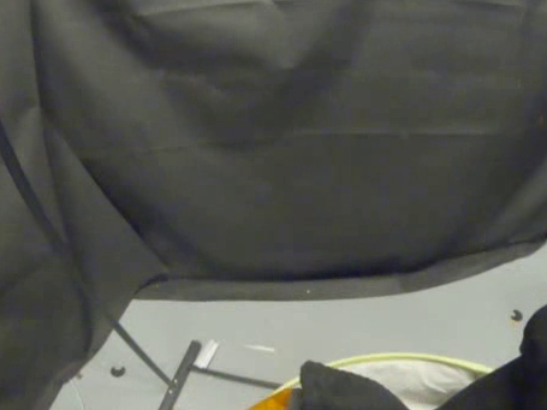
What's the distance from my viewpoint to the surface at 352,96?
A: 833 mm B: 558 mm C: 250 mm D: 374 mm
Answer: A
Next: the surface at 142,399 or the surface at 244,65, which is closer to the camera?
A: the surface at 142,399 B: the surface at 244,65
Answer: B
Need depth of the surface at 141,67 from the camera.
A: 811 mm B: 478 mm
Answer: A
Please identify which of the surface at 55,81 and the surface at 75,152 is nearest the camera.
A: the surface at 75,152 B: the surface at 55,81
Answer: B
What's the camera depth reading for the surface at 366,137?
A: 1666 mm B: 3057 mm C: 908 mm D: 5609 mm
Answer: C
